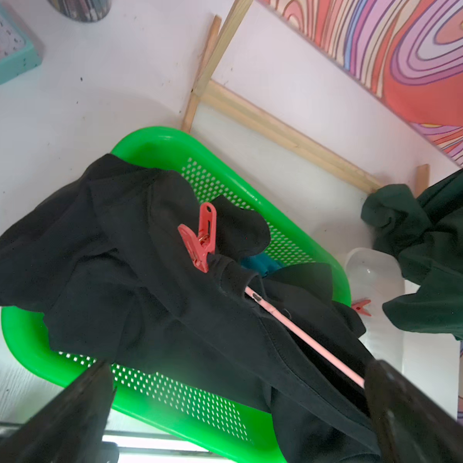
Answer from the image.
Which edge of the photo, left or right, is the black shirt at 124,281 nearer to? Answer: left
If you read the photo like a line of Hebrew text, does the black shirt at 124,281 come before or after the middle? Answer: after
